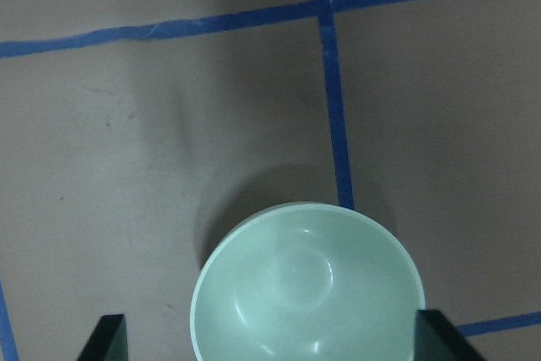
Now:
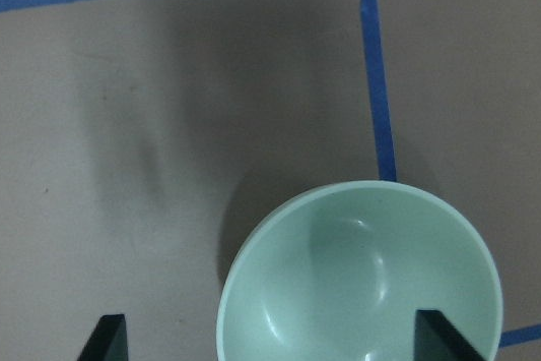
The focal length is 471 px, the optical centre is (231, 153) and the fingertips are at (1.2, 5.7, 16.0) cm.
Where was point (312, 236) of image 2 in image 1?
[273, 243]
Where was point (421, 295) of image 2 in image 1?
[361, 296]
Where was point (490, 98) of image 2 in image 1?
[434, 130]
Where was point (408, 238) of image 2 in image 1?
[349, 251]
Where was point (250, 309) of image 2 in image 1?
[221, 300]
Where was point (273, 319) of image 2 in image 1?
[242, 308]
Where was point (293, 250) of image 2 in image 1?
[258, 254]
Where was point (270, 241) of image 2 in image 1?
[236, 247]
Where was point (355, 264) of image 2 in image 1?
[308, 269]
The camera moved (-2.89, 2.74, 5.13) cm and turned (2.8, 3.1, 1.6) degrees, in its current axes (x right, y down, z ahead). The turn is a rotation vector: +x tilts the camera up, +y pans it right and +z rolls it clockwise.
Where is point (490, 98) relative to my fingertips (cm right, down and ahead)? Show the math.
Same point in image 1: (434, 130)
Lens distortion: small
Corrected for the turn = (434, 130) rotated by (-2.8, -3.1, -1.6) degrees = (404, 148)
Shift in x = 404 − 490 = -86 px
Pixels from centre = 404 − 231 = 173 px
Depth = (focal length × move right − pixels from centre × move ahead) ÷ shift = (471 × (-2.89) − 173 × 5.13) ÷ (-86) = (-1361.19 − 887.49) ÷ (-86) = -2248.68 ÷ (-86) = 26.1 cm
Right of the camera = (x − centre x) × depth ÷ focal length = (490 − 231) × 26.1 ÷ 471 = 14.4 cm
Down from the camera = (y − centre y) × depth ÷ focal length = (98 − 153) × 26.1 ÷ 471 = -3.0 cm
From the fingertips = (right, down, depth) − fingertips = (14.4, -3.0, 26.1) − (1.2, 5.7, 16.0) = (13.2, -8.7, 10.1) cm
Is that point where the fingertips would close? no
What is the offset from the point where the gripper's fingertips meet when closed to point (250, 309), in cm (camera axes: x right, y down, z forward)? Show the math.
Same point in image 1: (221, 300)
Lens distortion: small
Corrected for the turn = (221, 300) rotated by (-2.8, -3.1, -1.6) degrees = (200, 327)
Shift in x = 200 − 250 = -50 px
Pixels from centre = 200 − 231 = -31 px
Depth = (focal length × move right − pixels from centre × move ahead) ÷ shift = (471 × (-2.89) − (-31) × 5.13) ÷ (-50) = (-1361.19 − (-159.03)) ÷ (-50) = -1202.16 ÷ (-50) = 24.0 cm
Right of the camera = (x − centre x) × depth ÷ focal length = (250 − 231) × 24.0 ÷ 471 = 1.0 cm
Down from the camera = (y − centre y) × depth ÷ focal length = (309 − 153) × 24.0 ÷ 471 = 7.9 cm
From the fingertips = (right, down, depth) − fingertips = (1.0, 7.9, 24.0) − (1.2, 5.7, 16.0) = (-0.2, 2.2, 8.0) cm
Is that point where the fingertips would close? no
